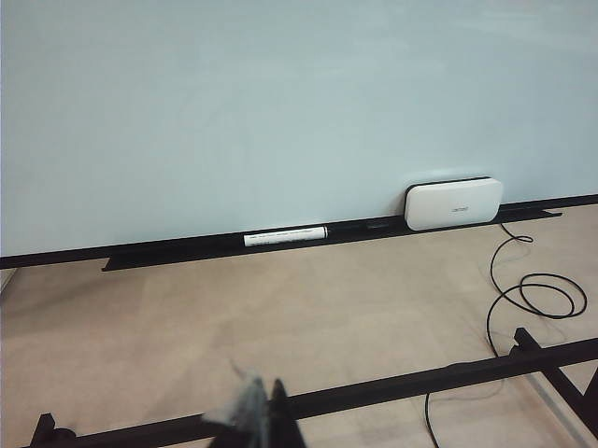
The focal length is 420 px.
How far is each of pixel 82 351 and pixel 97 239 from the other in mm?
985

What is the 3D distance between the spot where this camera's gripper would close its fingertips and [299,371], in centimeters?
118.9

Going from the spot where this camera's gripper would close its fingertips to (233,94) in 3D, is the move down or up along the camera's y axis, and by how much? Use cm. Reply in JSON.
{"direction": "up", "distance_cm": 17.8}

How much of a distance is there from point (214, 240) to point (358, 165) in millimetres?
204

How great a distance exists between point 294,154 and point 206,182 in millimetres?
109

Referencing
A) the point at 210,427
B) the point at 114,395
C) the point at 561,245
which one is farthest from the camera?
the point at 561,245

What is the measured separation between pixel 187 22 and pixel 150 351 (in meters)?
1.121

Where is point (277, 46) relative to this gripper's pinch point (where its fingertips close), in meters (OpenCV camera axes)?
(-0.022, -0.223, 0.346)

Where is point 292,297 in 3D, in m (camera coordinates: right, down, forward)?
(-0.050, 0.256, 1.497)

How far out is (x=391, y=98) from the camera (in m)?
0.494

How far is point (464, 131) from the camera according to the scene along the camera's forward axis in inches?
21.09

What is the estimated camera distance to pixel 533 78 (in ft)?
1.699

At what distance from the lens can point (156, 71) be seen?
1.411 feet

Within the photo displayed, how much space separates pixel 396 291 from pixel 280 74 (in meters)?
1.178

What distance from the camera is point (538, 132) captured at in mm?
558

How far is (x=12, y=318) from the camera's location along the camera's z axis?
4.748ft

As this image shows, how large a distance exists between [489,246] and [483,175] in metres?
1.281

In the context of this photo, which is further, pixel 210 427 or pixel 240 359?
pixel 240 359

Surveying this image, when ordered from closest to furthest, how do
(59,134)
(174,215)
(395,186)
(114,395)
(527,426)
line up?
(59,134) → (174,215) → (395,186) → (527,426) → (114,395)

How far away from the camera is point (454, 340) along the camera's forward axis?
1306mm

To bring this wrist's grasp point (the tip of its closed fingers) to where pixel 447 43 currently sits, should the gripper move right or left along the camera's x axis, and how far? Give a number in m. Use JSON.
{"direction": "right", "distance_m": 0.165}

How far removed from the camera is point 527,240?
1770 mm

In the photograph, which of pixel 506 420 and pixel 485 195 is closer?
pixel 485 195

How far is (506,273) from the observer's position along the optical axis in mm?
1590

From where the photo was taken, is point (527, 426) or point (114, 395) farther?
point (114, 395)

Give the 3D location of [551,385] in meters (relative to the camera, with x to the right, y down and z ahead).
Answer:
(0.661, 0.436, 1.152)

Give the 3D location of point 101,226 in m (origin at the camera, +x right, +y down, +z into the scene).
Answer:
(-0.242, 0.001, 0.502)
